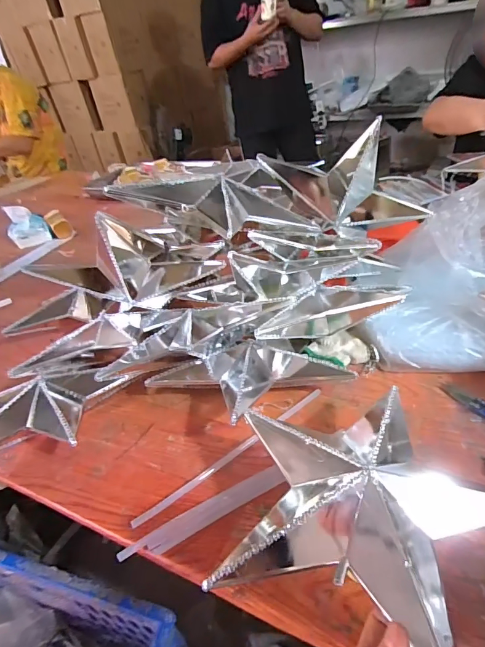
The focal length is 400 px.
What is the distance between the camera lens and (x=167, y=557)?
1.208 ft

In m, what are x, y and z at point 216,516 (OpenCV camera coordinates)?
(-0.026, 0.199, 0.393)

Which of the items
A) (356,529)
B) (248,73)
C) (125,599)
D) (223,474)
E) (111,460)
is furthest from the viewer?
(248,73)

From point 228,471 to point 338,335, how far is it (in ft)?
0.866

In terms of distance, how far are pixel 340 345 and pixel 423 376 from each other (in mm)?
122

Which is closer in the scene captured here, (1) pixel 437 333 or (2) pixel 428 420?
(2) pixel 428 420

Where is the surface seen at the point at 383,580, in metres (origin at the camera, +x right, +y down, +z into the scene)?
(0.098, 0.179, 0.252)

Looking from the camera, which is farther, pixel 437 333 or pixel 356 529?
pixel 437 333

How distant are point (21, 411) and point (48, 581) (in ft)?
1.258

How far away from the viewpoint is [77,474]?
47.2 centimetres

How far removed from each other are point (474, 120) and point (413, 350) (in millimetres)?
897

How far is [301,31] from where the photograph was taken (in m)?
2.091

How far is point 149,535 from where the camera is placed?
0.383 meters

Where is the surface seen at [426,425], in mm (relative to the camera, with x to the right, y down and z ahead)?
(221, 123, 447)

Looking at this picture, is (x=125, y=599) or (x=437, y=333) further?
(x=125, y=599)

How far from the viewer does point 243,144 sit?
244.0cm

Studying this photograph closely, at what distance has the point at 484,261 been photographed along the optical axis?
54.5 cm

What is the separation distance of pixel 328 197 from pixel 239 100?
6.473 ft

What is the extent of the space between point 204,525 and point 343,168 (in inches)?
20.01

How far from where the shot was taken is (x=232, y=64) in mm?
2180

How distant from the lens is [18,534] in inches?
44.45

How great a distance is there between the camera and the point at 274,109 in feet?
7.519

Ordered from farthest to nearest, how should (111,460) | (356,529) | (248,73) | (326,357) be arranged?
(248,73) → (326,357) → (111,460) → (356,529)
